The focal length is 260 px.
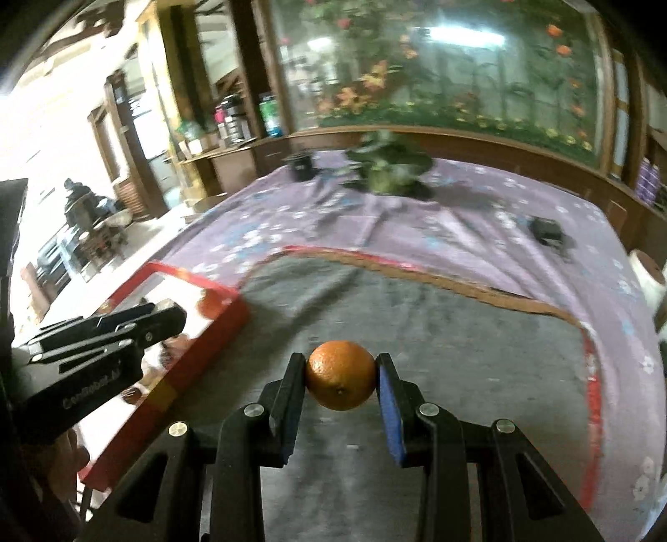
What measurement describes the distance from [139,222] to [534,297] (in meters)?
4.608

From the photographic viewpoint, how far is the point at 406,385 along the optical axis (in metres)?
0.095

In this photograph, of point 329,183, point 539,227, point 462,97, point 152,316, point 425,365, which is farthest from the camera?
point 462,97

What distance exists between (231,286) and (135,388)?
0.176 metres

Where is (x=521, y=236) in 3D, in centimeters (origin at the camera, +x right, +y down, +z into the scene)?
(26.9, -8.7, 29.5)

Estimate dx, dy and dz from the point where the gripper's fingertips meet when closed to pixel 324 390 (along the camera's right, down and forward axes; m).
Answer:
(-0.006, 0.005, -0.022)

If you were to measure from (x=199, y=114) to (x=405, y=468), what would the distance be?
247.3cm

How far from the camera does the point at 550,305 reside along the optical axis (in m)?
0.203

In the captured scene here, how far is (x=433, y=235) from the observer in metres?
0.312

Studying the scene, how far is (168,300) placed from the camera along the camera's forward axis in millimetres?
164

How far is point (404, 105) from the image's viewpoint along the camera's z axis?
39.61 inches

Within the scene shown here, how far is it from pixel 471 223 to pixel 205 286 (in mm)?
372

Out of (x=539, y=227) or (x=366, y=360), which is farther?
(x=539, y=227)

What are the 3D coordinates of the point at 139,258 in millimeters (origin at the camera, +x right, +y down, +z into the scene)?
(-2123, -408, 2162)

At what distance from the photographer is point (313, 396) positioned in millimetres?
111

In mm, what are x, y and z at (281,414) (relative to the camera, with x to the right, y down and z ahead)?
(-18, 39, 77)

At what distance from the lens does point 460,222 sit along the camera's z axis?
32.2cm

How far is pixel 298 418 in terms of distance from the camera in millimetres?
90

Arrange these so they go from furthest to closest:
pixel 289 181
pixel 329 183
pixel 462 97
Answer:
1. pixel 462 97
2. pixel 289 181
3. pixel 329 183

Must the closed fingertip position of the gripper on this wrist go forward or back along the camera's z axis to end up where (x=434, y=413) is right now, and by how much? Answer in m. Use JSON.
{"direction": "back", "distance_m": 0.055}

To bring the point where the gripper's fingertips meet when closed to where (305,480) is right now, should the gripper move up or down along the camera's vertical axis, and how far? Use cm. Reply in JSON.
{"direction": "down", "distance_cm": 8.7}

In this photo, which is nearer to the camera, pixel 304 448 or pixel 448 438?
pixel 448 438

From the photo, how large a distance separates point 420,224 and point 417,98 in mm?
1117

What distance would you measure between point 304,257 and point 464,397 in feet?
0.756

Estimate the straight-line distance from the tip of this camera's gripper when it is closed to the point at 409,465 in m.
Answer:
0.069

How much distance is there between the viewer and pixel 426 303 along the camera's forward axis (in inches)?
9.22

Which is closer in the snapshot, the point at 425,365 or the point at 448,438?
the point at 448,438
